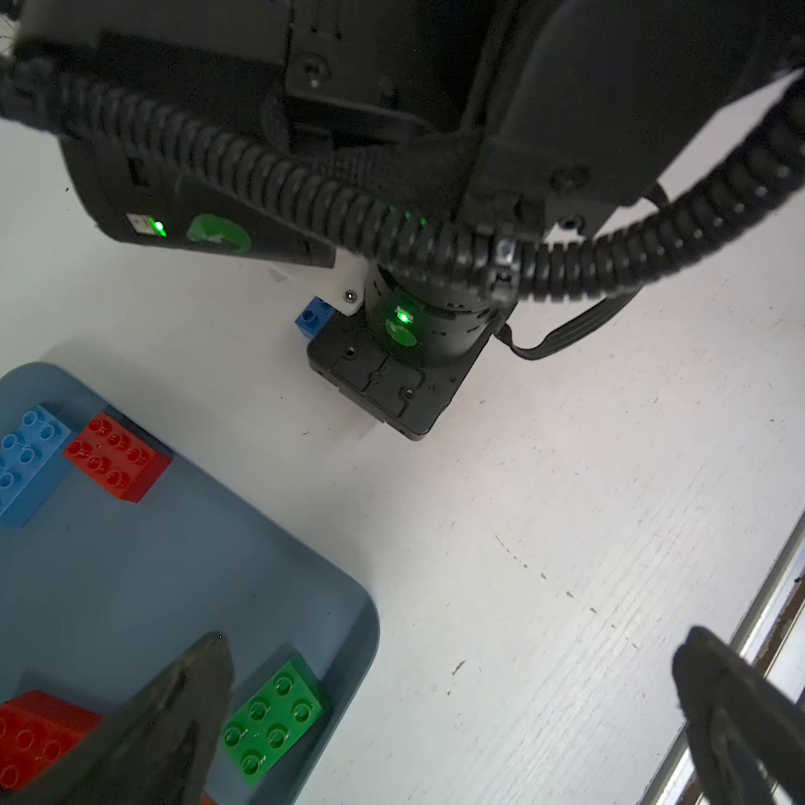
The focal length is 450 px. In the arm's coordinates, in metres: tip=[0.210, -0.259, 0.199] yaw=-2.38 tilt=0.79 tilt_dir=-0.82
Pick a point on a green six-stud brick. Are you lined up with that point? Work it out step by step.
Green six-stud brick: pixel (275, 725)
Spot straight below the gripper: (455, 588)
Offset right in the image ≈ -0.095 m
Offset up in the image ≈ -0.060 m
Image right, in the arm's axes = (cos(yaw), sin(yaw)) = (cos(-2.38), sin(-2.38)) = (-0.724, -0.690)
Image up, in the arm's axes = (-sin(yaw), cos(yaw)) = (0.690, -0.724)
Move = offset right × image right + offset up × image up = -0.095 × (-0.724, -0.690) + (-0.060) × (0.690, -0.724) = (0.027, 0.109) m
Target = tip + move = (0.210, -0.259) + (0.027, 0.109) = (0.237, -0.150) m
Length of the move = √(0.027² + 0.109²) = 0.112 m
Lined up (within 0.02 m)? 0.112 ≥ 0.02, so no
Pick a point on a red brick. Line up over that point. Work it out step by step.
Red brick: pixel (117, 457)
Spot straight below the gripper: (455, 588)
Offset right in the image ≈ -0.208 m
Offset up in the image ≈ 0.074 m
Image right, in the arm's axes = (cos(yaw), sin(yaw)) = (cos(-2.38), sin(-2.38)) = (-0.724, -0.690)
Image up, in the arm's axes = (-sin(yaw), cos(yaw)) = (0.690, -0.724)
Move = offset right × image right + offset up × image up = -0.208 × (-0.724, -0.690) + 0.074 × (0.690, -0.724) = (0.202, 0.090) m
Target = tip + move = (0.210, -0.259) + (0.202, 0.090) = (0.412, -0.169) m
Length of the move = √(0.202² + 0.090²) = 0.221 m
Lined up before moving (within 0.02 m)? 0.221 ≥ 0.02, so no
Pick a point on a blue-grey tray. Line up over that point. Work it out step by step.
Blue-grey tray: pixel (100, 592)
Spot straight below the gripper: (455, 588)
Offset right in the image ≈ -0.216 m
Offset up in the image ≈ 0.000 m
Image right, in the arm's axes = (cos(yaw), sin(yaw)) = (cos(-2.38), sin(-2.38)) = (-0.724, -0.690)
Image up, in the arm's axes = (-sin(yaw), cos(yaw)) = (0.690, -0.724)
Move = offset right × image right + offset up × image up = -0.216 × (-0.724, -0.690) + 0.000 × (0.690, -0.724) = (0.156, 0.149) m
Target = tip + move = (0.210, -0.259) + (0.156, 0.149) = (0.366, -0.110) m
Length of the move = √(0.156² + 0.149²) = 0.216 m
Lined up before moving (within 0.02 m)? 0.216 ≥ 0.02, so no
